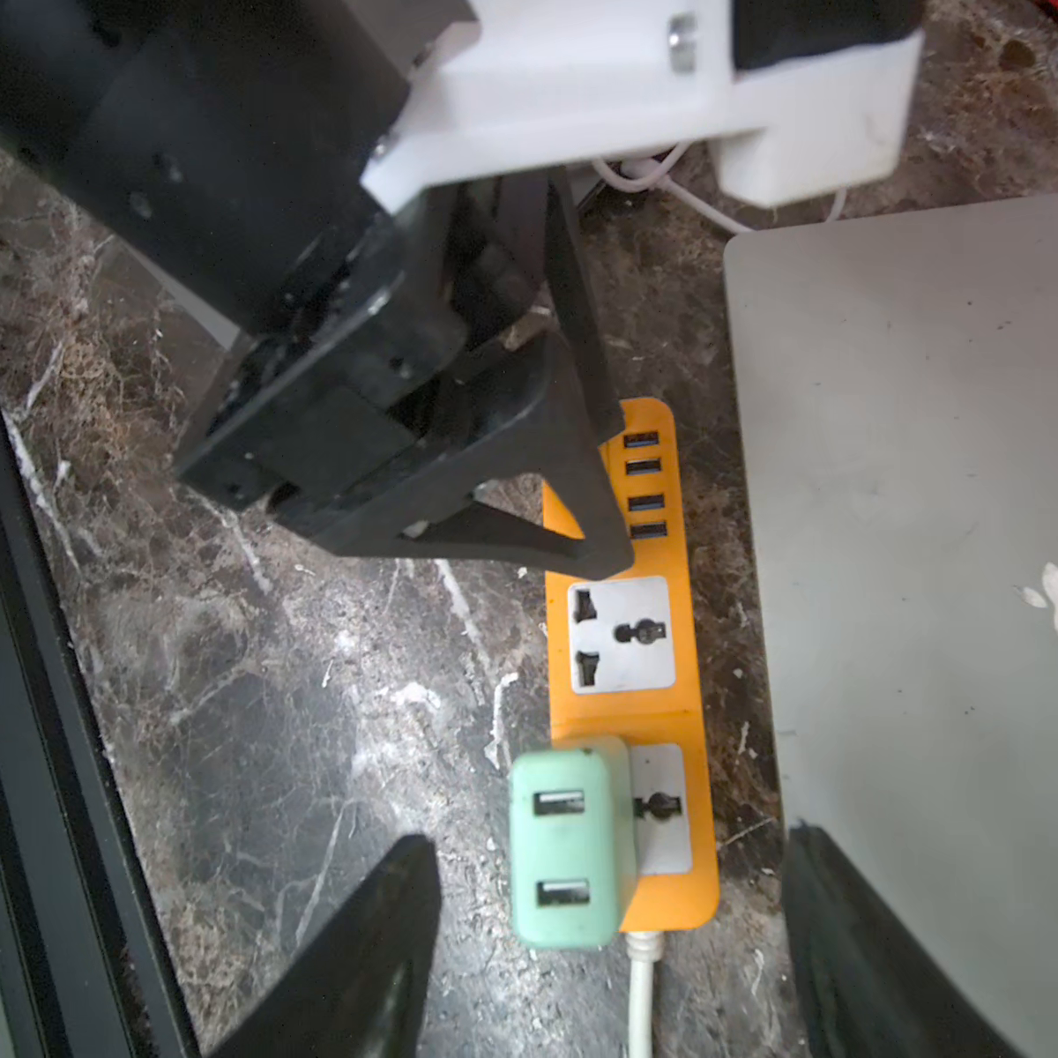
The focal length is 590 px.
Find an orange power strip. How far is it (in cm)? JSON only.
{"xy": [650, 718], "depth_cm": 18.7}
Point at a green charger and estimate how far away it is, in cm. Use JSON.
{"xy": [573, 809], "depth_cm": 14.1}
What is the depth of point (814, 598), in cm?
20.7
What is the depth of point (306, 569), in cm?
24.6
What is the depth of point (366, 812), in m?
0.220
